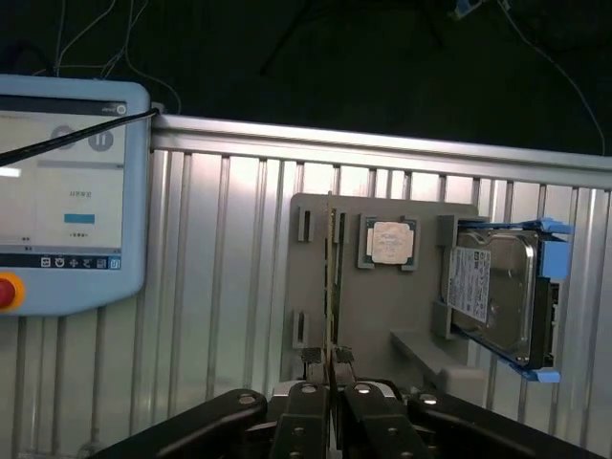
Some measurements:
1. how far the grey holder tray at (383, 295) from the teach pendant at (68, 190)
34 centimeters
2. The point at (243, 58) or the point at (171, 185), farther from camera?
The point at (243, 58)
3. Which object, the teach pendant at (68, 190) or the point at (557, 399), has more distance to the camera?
The point at (557, 399)
